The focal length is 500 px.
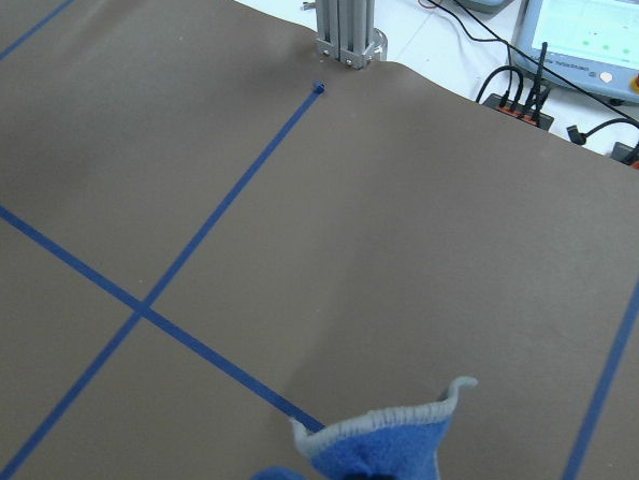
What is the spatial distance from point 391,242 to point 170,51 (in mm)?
392

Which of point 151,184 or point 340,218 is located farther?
point 151,184

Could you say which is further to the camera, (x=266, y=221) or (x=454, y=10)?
(x=454, y=10)

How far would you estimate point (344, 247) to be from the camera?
1.648 ft

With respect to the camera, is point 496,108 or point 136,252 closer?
point 136,252

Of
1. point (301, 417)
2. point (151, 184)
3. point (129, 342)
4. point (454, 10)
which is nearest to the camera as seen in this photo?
point (301, 417)

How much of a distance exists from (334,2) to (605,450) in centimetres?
50.4

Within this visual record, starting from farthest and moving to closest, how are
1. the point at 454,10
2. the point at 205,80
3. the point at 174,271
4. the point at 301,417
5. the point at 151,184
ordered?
1. the point at 454,10
2. the point at 205,80
3. the point at 151,184
4. the point at 174,271
5. the point at 301,417

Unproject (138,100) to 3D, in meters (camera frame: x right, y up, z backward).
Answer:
(-0.222, 0.171, -0.610)

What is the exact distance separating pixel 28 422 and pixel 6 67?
46.4cm

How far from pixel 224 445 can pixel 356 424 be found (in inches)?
11.78

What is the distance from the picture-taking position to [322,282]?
48.7 cm

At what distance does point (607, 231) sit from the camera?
0.492 m

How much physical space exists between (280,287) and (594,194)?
339 millimetres

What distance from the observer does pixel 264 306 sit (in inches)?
18.85

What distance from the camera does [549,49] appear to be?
27.80 inches

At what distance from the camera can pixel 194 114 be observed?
594 mm

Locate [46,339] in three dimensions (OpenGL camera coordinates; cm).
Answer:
(-25.9, -9.5, -47.7)

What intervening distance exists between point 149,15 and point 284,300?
1.513ft

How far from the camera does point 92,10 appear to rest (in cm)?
69.1

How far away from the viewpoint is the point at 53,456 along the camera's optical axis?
16.88 inches

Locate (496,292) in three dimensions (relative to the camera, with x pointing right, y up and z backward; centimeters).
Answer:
(16.9, -5.0, -47.1)

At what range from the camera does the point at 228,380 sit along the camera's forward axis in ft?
1.473
